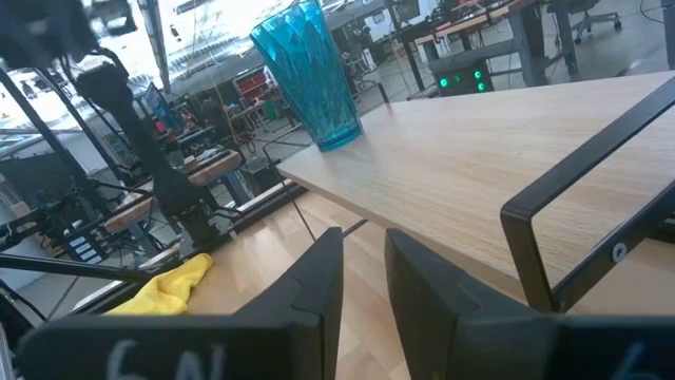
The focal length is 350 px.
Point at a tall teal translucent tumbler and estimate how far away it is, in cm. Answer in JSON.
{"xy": [291, 38], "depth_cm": 37.7}
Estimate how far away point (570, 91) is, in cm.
26.3
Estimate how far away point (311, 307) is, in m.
0.060
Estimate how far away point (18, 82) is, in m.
1.764
